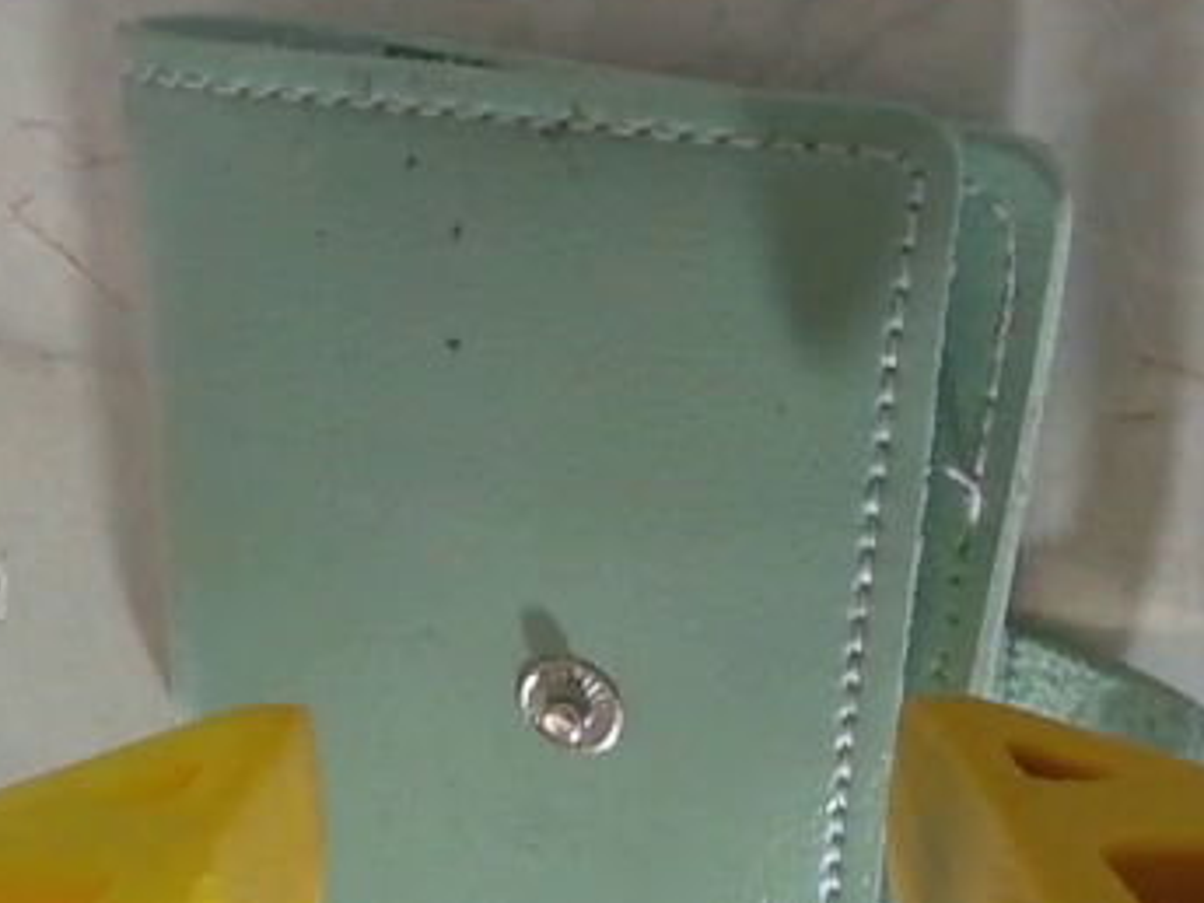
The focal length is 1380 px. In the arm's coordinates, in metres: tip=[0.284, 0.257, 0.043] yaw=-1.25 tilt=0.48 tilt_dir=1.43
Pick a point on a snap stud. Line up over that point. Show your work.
Snap stud: at (572, 705)
Spot straight below the gripper: (695, 653)
Offset right in the picture: about -0.011 m
Offset up in the picture: about -0.007 m
Picture right, in the arm's axes = (cos(yaw), sin(yaw)) = (cos(-1.25), sin(-1.25)) = (0.315, -0.949)
Picture up, in the arm's axes = (-sin(yaw), cos(yaw)) = (0.949, 0.315)
Move = offset right * picture right + offset up * picture up = -0.011 * (0.315, -0.949) + (-0.007) * (0.949, 0.315) = (-0.010, 0.008) m
Goal = tip + move = (0.284, 0.257) + (-0.010, 0.008) = (0.274, 0.265) m
Length of the move = sqrt((-0.010)^2 + 0.008^2) = 0.013 m
Lined up already (within 0.02 m)? 0.013 < 0.02, so yes
